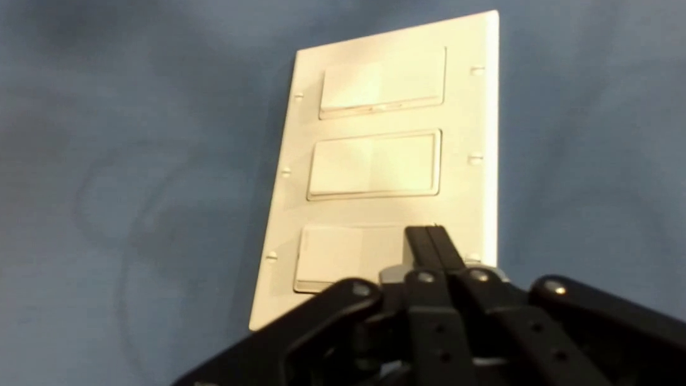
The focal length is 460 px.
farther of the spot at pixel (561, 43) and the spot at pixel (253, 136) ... the spot at pixel (253, 136)
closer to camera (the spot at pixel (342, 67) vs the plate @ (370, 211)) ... the plate @ (370, 211)
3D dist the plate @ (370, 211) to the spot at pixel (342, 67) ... 8.6 centimetres
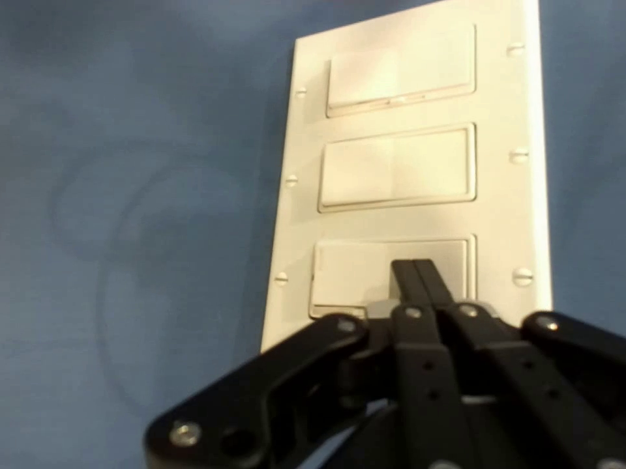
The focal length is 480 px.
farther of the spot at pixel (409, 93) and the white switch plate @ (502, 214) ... the spot at pixel (409, 93)
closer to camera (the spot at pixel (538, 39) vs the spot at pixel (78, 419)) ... the spot at pixel (538, 39)
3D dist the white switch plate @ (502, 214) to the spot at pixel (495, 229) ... 0.6 centimetres
